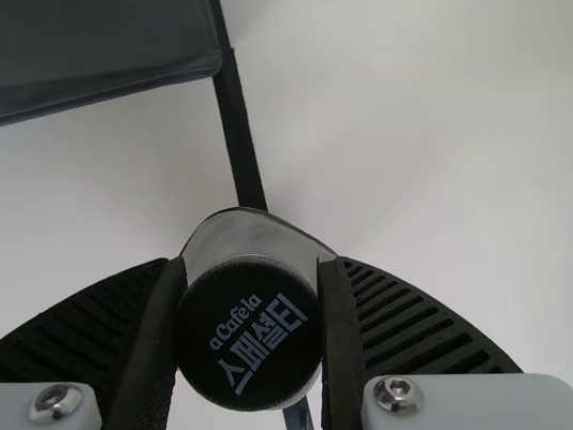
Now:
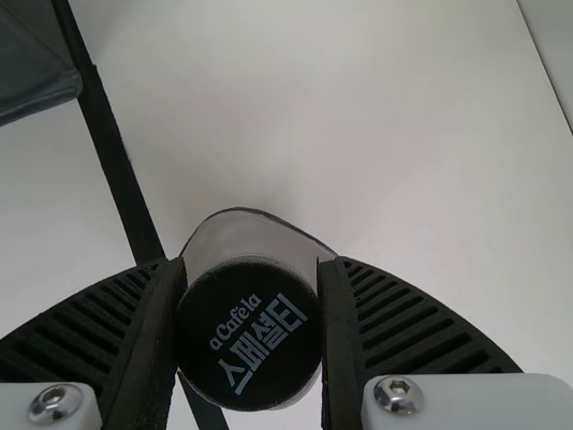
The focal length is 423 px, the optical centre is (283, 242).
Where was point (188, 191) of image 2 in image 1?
[302, 181]
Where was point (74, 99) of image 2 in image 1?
[208, 77]
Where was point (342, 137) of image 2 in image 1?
[453, 154]
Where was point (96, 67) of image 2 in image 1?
[233, 50]
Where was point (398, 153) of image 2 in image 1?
[503, 177]
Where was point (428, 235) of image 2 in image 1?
[520, 259]
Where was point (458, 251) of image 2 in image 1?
[546, 278]
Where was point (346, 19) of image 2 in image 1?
[472, 43]
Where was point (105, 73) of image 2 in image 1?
[240, 57]
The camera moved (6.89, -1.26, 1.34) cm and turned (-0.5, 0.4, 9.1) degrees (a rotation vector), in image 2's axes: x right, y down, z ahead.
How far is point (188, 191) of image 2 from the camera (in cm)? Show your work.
In image 1: (302, 181)
Lens distortion: small
With the camera's turn undone = (302, 181) rotated by (0.5, -0.4, -9.1) degrees = (289, 175)
Shift in x = 289 - 188 = 101 px
Pixels from centre = 289 - 283 = 6 px
Depth = (focal length * move right - pixels from centre * move ahead) / shift = (423 * 6.89 - 6 * 1.34) / 101 = (2914.47 - 8.04) / 101 = 2906.43 / 101 = 28.8 cm
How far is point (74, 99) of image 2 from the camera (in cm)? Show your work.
In image 1: (208, 77)
Lens distortion: small
With the camera's turn undone = (208, 77) rotated by (0.5, -0.4, -9.1) degrees = (179, 87)
Shift in x = 179 - 74 = 105 px
Pixels from centre = 179 - 283 = -104 px
Depth = (focal length * move right - pixels from centre * move ahead) / shift = (423 * 6.89 - (-104) * 1.34) / 105 = (2914.47 - (-139.36)) / 105 = 3053.83 / 105 = 29.1 cm
